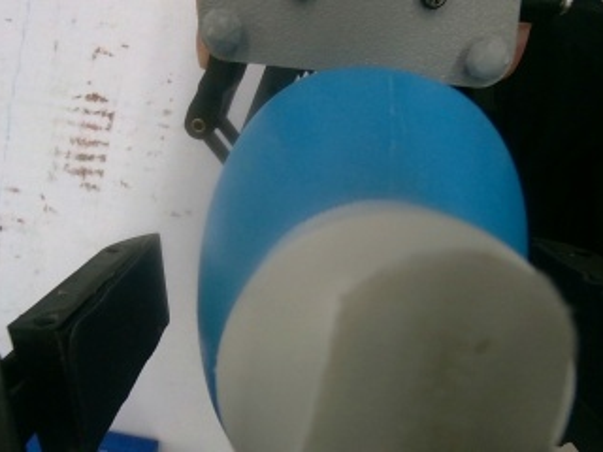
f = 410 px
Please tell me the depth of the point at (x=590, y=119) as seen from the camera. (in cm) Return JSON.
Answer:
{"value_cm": 35.8}
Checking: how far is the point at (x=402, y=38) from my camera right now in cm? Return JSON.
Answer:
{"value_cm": 7.3}
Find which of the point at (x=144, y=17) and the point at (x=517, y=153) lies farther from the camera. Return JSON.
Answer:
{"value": "point at (x=517, y=153)"}
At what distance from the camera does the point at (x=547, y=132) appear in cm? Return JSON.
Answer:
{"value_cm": 36.9}
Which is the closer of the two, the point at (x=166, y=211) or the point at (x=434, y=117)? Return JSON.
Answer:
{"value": "point at (x=434, y=117)"}
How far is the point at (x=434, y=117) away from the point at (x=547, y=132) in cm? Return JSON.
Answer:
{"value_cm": 35.8}
